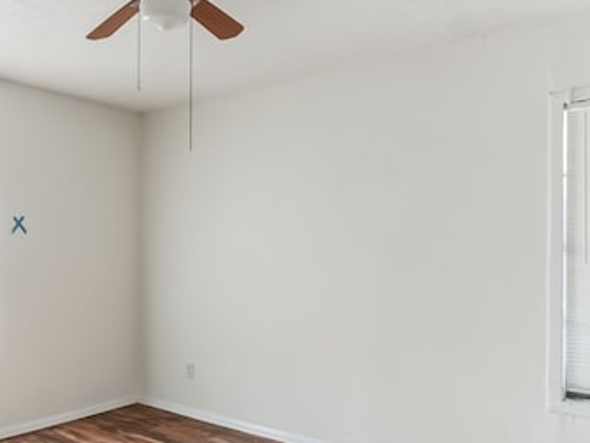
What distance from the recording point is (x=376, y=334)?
3.98 m

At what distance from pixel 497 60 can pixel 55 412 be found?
3.98 metres

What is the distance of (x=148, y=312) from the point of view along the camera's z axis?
5.16 m

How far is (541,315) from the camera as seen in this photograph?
11.4ft

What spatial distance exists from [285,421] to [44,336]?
6.41 feet

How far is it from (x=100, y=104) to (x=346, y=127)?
216 cm

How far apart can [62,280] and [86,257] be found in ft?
1.01

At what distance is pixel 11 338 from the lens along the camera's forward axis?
4079 millimetres

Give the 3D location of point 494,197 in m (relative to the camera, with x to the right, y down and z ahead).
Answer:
(1.12, -0.14, 3.62)

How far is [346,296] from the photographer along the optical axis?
409 centimetres

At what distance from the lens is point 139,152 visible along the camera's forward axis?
205 inches

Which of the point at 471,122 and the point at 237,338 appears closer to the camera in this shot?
the point at 471,122

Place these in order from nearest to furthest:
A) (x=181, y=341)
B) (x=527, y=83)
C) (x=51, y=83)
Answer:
(x=527, y=83) → (x=51, y=83) → (x=181, y=341)

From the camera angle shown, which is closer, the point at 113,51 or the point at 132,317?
the point at 113,51

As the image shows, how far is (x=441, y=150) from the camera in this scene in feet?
12.4

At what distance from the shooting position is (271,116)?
175 inches

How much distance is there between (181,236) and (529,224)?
2.68 m

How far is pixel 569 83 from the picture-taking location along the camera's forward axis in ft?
11.3

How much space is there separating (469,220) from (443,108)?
0.71m

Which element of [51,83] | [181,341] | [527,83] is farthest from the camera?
[181,341]

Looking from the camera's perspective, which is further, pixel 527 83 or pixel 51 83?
pixel 51 83

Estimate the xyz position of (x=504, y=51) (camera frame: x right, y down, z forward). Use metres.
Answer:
(1.17, -0.98, 3.59)

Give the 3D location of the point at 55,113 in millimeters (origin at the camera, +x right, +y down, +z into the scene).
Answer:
(-1929, -871, 4431)
